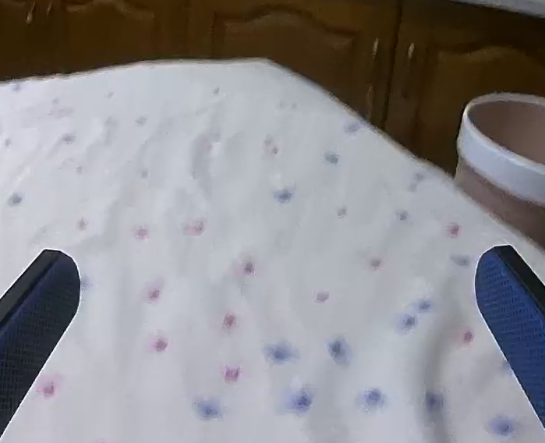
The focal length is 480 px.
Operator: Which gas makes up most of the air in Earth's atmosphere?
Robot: Nitrogen
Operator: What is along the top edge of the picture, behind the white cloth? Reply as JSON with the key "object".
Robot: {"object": "wooden cabinets"}
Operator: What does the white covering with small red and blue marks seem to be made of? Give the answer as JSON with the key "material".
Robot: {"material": "fabric"}
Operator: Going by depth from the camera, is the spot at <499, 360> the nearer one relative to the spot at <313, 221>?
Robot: Yes.
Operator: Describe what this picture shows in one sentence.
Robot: A white surface with small pink and blue spots fills most of the view, with two dark blue gripper fingers at the sides, a round white-rimmed container on the right and brown cupboard doors behind.
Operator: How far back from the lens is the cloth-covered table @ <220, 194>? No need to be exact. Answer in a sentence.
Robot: The distance from the camera to the cloth-covered table @ <220, 194> is 35cm.
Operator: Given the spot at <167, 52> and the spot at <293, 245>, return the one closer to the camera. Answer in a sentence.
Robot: Weighing the spot at <167, 52> against the spot at <293, 245> for camera distance, the nearer is the spot at <293, 245>.
